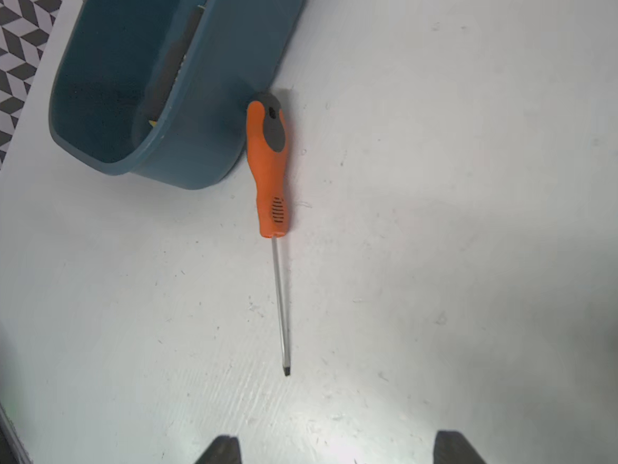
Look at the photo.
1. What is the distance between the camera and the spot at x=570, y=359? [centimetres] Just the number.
13
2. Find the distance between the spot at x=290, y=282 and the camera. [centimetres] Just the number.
20
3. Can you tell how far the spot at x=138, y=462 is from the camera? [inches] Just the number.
9
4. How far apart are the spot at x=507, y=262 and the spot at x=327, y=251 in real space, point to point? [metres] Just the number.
0.09
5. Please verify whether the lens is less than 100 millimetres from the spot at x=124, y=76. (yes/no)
No.
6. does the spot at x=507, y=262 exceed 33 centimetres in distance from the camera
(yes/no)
No.
